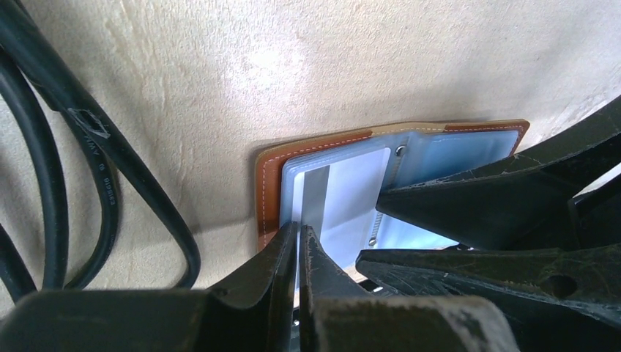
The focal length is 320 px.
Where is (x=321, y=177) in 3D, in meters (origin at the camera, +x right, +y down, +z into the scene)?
(0.003, -0.001, 0.143)

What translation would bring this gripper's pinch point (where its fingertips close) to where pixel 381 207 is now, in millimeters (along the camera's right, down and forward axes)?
(46, -8, 30)

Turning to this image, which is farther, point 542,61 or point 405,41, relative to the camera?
point 542,61

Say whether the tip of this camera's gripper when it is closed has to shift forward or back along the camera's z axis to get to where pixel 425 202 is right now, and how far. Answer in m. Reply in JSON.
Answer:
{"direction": "forward", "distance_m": 0.019}

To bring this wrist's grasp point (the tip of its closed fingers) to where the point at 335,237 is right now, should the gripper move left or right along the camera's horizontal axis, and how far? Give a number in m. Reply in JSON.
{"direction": "right", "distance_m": 0.019}

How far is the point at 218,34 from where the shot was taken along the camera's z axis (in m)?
0.10

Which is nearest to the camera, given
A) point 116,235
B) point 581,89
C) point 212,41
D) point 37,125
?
point 37,125

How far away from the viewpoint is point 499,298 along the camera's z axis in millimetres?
115

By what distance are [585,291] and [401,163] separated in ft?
0.31

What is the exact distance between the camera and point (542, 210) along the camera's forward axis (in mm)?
150

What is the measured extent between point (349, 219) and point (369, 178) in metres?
0.03

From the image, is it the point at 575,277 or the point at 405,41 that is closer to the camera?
the point at 575,277

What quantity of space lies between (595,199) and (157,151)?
0.18 m

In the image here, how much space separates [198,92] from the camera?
10.4cm

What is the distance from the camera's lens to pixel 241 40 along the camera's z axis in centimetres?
10.0

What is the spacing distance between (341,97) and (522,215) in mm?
108

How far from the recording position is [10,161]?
0.09 meters

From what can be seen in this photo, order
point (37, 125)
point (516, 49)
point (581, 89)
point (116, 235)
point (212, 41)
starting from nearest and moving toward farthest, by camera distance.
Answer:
point (37, 125)
point (212, 41)
point (116, 235)
point (516, 49)
point (581, 89)

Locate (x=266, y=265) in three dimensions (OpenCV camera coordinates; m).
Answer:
(-0.014, 0.025, 0.092)

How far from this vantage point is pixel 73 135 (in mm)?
94

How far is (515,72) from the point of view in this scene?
0.18 m

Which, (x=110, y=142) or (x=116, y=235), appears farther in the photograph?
(x=116, y=235)

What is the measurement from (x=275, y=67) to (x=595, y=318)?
13.1 centimetres

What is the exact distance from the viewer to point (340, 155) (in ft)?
0.46

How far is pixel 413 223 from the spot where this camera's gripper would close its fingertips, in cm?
7.2

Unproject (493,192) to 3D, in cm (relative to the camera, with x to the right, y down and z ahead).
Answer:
(8.5, 0.7, 15.0)

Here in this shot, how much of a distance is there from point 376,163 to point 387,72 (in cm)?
4.4
